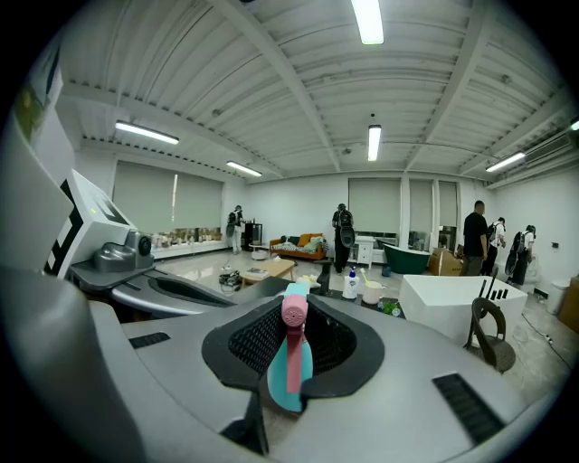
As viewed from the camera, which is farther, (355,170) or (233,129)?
(355,170)

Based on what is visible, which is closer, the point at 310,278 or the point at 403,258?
the point at 310,278

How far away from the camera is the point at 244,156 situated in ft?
9.39

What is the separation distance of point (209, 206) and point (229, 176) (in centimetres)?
124.5

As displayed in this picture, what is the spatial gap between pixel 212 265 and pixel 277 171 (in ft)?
10.18

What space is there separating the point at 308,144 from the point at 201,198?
11.296ft

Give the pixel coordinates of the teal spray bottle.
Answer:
[279,379]

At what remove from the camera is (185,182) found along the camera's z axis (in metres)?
3.27

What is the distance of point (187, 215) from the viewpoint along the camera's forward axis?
339.6cm

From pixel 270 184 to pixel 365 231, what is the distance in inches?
135.51

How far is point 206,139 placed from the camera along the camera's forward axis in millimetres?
2040

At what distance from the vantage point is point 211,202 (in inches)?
156.20

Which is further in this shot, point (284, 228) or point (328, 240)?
point (284, 228)

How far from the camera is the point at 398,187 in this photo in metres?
3.21

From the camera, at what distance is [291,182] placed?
430.2cm

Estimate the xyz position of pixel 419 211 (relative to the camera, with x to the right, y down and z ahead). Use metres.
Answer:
(3.413, -0.465, 2.902)

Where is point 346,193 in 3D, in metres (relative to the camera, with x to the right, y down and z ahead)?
(1.531, -1.020, 3.736)

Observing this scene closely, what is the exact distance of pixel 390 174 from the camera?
3182 millimetres
